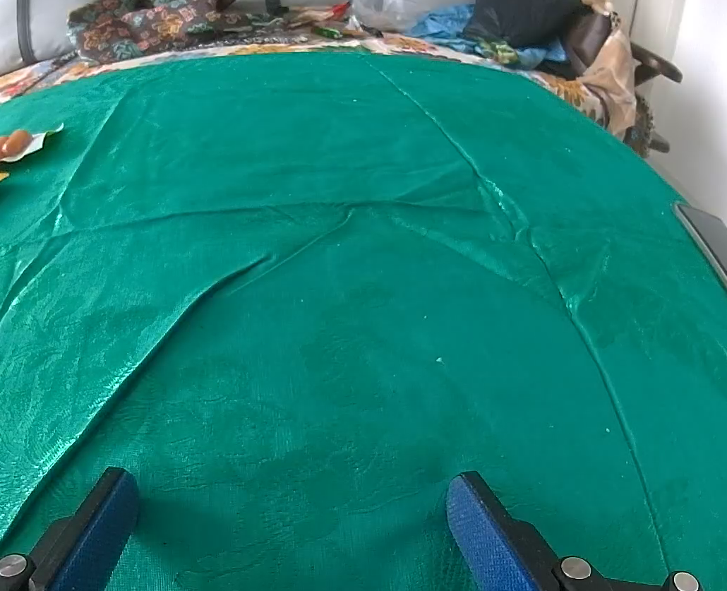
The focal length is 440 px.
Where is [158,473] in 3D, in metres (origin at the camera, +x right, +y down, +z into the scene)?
(-0.058, 0.050, 0.107)

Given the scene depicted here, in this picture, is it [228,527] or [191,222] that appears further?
[191,222]

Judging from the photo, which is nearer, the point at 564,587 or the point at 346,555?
the point at 564,587

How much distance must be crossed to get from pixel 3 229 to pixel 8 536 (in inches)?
7.12

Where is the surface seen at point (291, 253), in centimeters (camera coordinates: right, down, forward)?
(-3.0, -1.8, 18.1)

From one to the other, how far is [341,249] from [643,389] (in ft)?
0.47

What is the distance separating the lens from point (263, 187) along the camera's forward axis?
0.716 ft

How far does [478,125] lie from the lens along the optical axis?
327mm

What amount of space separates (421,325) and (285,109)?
0.728 feet

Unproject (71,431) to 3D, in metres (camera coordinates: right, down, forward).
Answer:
(-0.091, 0.041, 0.110)

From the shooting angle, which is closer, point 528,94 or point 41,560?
point 41,560

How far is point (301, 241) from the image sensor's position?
0.615 feet

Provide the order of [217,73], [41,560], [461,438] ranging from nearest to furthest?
[41,560], [461,438], [217,73]

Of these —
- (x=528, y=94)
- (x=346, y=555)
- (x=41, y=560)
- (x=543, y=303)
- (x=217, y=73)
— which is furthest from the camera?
(x=528, y=94)

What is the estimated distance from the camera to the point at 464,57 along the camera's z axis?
0.87 metres

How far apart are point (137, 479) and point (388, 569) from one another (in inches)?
2.97

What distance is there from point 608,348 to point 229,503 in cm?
16.0

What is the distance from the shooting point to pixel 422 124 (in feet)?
1.01

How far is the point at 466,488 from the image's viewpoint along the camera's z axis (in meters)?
0.10

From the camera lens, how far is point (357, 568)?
0.10 m

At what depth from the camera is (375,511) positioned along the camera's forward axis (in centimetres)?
10.9

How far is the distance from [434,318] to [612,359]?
0.08 metres

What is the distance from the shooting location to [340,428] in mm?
126
